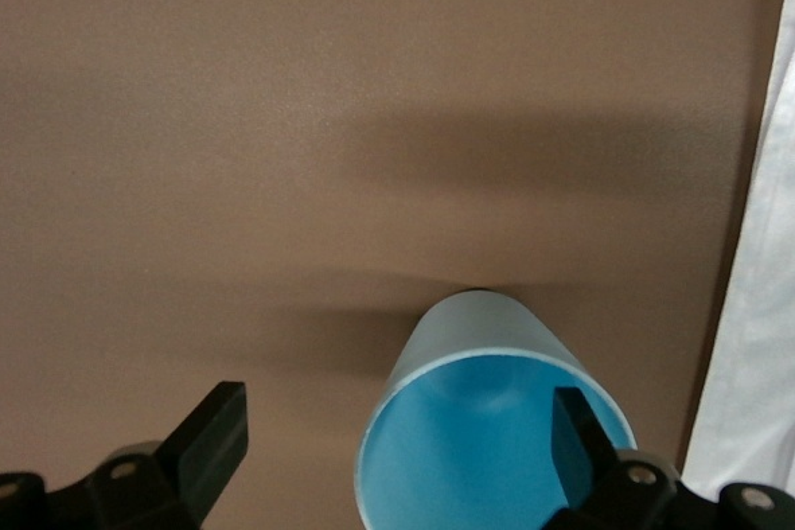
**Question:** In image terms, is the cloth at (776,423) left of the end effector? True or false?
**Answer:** false

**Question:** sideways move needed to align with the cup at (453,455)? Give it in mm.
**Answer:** 18 millimeters to the right

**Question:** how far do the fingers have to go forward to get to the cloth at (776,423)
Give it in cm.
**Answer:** 5.2 centimeters

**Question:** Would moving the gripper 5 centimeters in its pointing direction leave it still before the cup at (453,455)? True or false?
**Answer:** false

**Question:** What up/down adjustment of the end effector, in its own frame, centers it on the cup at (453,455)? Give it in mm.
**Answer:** 31 millimeters down

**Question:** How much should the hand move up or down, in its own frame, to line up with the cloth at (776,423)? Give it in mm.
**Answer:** 31 millimeters down

